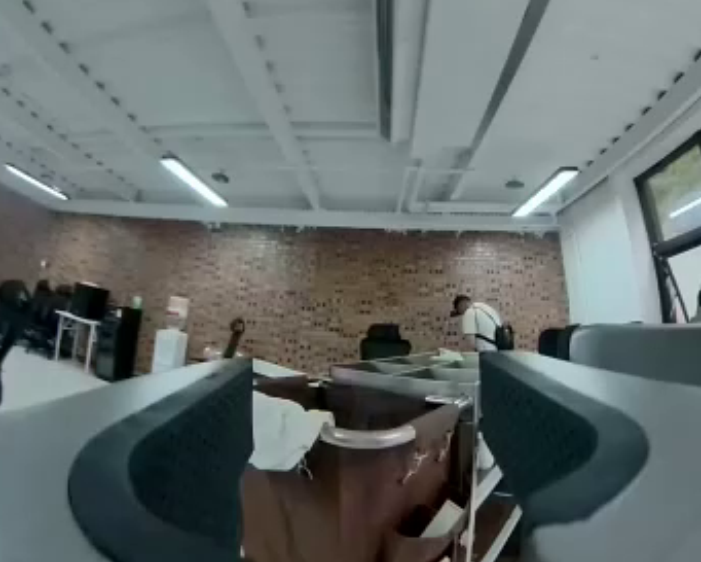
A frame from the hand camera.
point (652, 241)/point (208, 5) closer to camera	point (208, 5)
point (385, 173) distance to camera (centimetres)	340
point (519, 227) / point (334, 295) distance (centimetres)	274
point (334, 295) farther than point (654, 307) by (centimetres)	164
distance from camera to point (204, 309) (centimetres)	425
